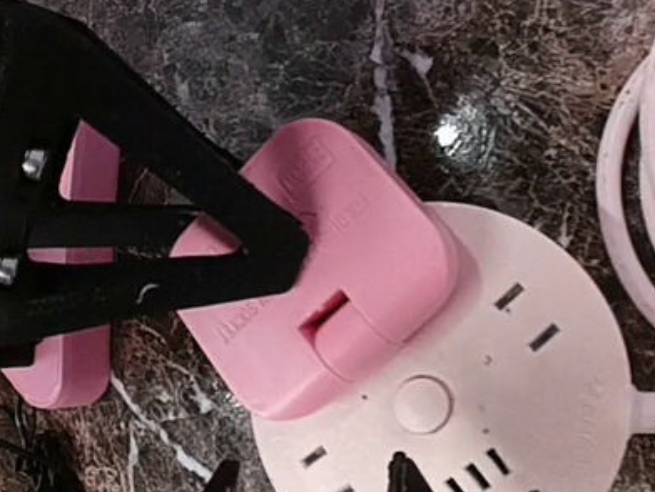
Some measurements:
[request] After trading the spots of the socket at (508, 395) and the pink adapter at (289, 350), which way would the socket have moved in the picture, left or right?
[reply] left
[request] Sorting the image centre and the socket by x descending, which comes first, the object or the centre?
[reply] the object
